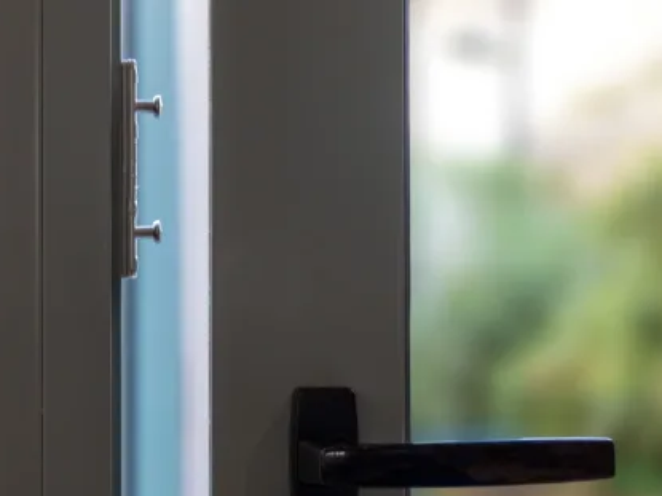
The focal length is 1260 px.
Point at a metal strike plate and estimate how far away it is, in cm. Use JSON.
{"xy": [131, 168], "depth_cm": 57.1}
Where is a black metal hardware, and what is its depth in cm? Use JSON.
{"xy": [410, 464], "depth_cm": 54.1}
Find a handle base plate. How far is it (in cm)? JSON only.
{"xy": [323, 431], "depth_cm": 57.5}
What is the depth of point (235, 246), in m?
0.577
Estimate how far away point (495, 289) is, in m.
0.603
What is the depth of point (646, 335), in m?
0.607
